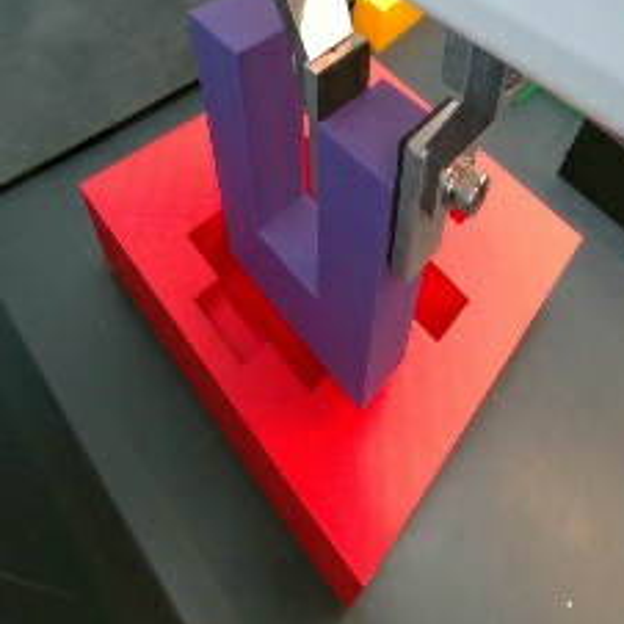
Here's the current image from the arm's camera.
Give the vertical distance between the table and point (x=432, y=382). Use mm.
52mm

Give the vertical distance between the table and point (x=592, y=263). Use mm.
0mm

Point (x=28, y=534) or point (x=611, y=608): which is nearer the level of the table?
point (x=611, y=608)

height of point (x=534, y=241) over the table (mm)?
53mm

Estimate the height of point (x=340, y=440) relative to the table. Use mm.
52mm

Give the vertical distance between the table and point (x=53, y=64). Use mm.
39mm

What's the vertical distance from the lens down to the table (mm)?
244mm

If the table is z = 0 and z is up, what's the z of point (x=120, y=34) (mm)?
40mm

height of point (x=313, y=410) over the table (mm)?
52mm

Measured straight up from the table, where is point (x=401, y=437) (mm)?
52mm

